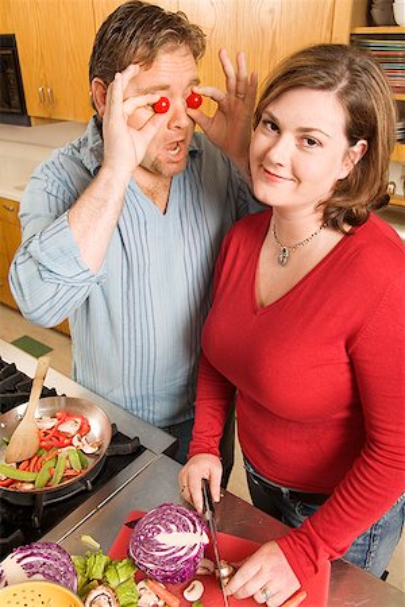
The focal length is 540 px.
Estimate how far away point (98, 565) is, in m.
0.776
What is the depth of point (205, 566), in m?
0.826
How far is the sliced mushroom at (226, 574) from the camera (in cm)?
81.0
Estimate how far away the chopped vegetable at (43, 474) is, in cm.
94.3
